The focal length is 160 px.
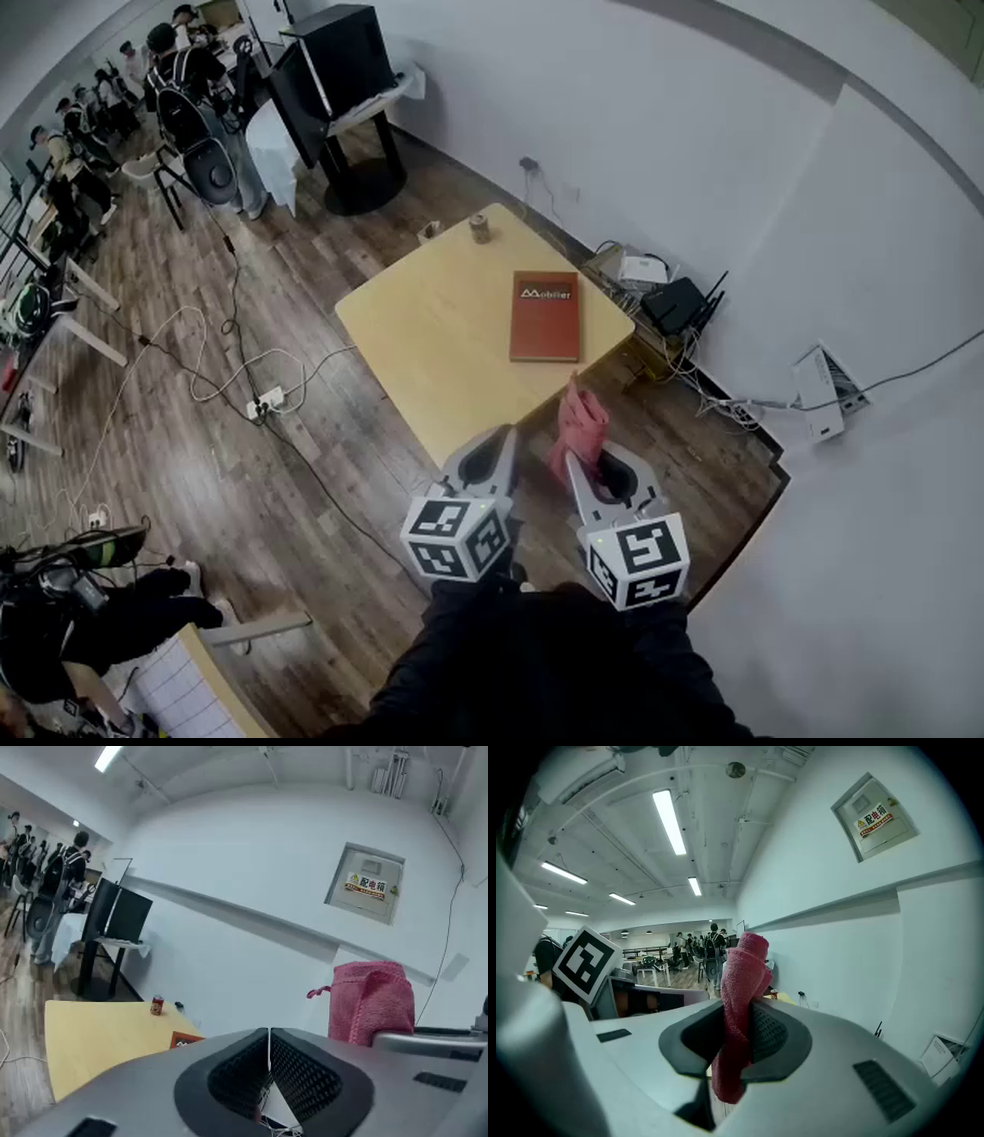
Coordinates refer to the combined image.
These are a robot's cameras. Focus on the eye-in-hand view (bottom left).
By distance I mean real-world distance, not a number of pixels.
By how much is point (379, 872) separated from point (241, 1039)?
139.2 centimetres

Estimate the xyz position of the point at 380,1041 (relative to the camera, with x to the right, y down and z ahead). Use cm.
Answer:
(9.5, 7.2, 8.0)

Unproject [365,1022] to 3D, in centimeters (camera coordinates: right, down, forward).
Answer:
(8.9, 6.2, 9.3)

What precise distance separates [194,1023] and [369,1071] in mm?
1639

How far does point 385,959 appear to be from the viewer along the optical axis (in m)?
0.770

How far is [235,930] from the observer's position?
1.449 m

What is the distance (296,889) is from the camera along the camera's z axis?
1.117 meters

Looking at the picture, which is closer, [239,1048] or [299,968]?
[239,1048]

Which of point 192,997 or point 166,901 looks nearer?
point 192,997

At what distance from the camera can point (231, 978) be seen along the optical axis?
4.447 ft

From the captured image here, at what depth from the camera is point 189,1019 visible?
1458mm

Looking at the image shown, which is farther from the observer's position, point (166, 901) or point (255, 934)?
point (166, 901)

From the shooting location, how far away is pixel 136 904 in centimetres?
153.3

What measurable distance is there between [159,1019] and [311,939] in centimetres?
106.9

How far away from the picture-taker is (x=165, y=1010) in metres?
0.780

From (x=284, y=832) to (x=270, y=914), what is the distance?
83.1 cm

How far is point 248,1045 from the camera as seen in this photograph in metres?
0.084
